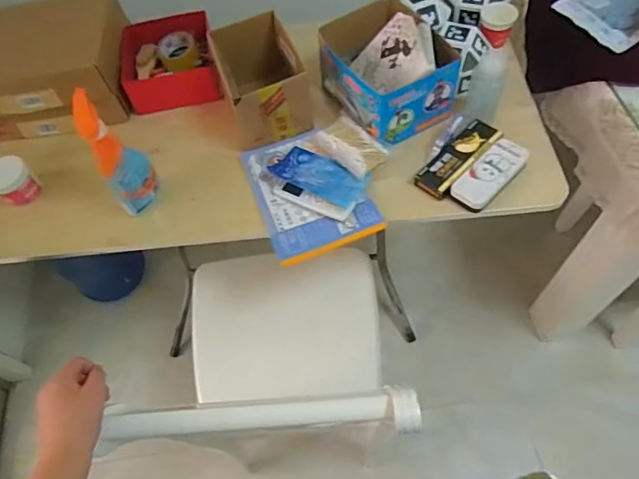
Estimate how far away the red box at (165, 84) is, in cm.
118.3
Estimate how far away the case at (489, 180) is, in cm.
92.3
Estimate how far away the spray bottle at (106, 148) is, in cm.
90.9
